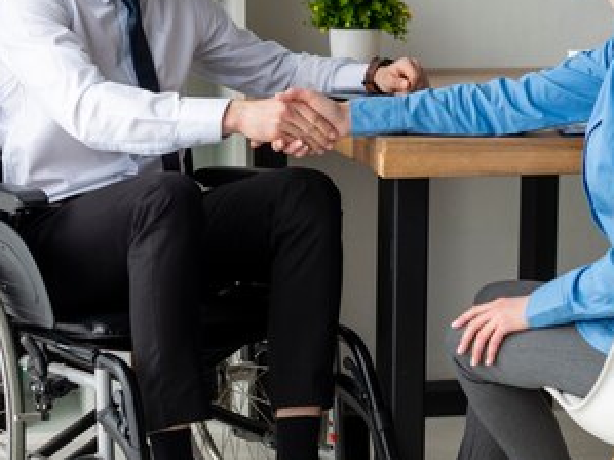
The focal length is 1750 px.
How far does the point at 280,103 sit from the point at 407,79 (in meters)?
0.44

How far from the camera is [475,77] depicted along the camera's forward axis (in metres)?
3.29

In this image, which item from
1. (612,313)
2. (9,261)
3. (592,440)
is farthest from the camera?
(592,440)

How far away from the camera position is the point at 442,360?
398cm

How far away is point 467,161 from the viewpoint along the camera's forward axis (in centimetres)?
240

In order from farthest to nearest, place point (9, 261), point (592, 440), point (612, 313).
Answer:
point (592, 440)
point (9, 261)
point (612, 313)

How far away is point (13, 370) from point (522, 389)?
28.1 inches

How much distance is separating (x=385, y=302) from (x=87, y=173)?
55 centimetres

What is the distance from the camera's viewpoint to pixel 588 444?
11.5 ft

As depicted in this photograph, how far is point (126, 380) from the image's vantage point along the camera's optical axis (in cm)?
240

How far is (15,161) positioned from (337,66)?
1.94ft

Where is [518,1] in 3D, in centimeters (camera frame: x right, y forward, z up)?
(47, 384, 50)

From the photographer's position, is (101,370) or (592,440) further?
(592,440)

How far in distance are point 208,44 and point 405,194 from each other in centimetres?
71

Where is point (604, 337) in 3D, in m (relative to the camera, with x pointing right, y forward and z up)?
(0.38, 2.22, -0.14)

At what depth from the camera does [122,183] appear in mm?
2544

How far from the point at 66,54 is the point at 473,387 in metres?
0.78

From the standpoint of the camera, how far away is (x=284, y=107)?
8.12ft

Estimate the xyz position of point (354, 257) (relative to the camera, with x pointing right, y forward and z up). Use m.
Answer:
(0.10, 3.88, -0.06)

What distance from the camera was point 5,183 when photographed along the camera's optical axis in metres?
2.73

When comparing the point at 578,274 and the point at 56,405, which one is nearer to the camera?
the point at 578,274

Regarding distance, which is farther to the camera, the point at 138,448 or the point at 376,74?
the point at 376,74

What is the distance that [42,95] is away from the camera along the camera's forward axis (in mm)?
2623
